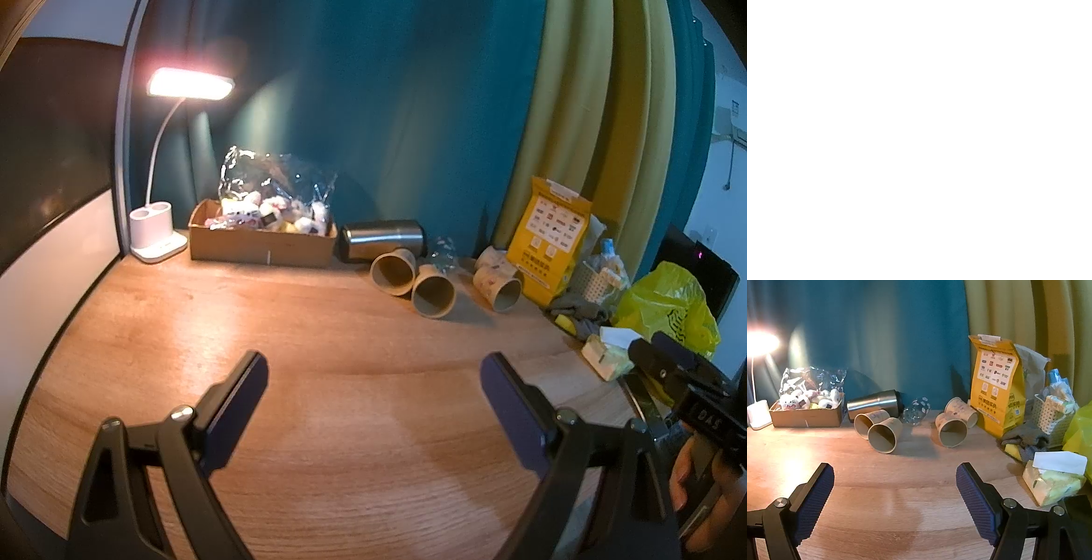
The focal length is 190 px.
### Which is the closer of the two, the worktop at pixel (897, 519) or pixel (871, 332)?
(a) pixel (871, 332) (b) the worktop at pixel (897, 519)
b

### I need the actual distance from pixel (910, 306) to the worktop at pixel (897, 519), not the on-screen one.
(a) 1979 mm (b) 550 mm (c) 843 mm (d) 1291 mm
b

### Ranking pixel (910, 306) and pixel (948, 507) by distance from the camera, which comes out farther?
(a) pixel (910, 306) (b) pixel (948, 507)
a

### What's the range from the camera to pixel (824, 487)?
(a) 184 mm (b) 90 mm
b

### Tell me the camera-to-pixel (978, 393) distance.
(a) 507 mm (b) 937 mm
a

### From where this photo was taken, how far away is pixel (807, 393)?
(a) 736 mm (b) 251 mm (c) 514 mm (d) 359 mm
c

